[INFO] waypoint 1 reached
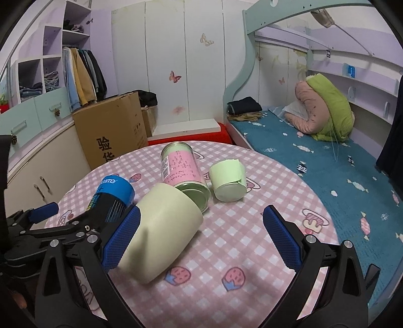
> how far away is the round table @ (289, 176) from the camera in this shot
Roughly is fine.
The round table @ (289, 176) appears at a camera distance of 29 cm.
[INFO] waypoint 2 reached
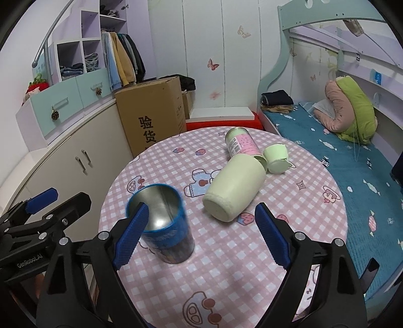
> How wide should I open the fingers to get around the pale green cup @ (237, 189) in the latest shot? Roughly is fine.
A grasp on the pale green cup @ (237, 189) in the latest shot requires a jaw opening of about 7 cm.
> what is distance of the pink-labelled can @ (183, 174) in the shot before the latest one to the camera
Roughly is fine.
Seen from the camera, the pink-labelled can @ (183, 174) in the shot before the latest one lies at a depth of 21 cm.
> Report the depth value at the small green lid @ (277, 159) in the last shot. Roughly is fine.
The picture puts the small green lid @ (277, 159) in the last shot at a depth of 31 cm.
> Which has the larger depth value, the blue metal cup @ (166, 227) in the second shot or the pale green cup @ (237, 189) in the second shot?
Depth comparison of the blue metal cup @ (166, 227) in the second shot and the pale green cup @ (237, 189) in the second shot: the farther is the pale green cup.
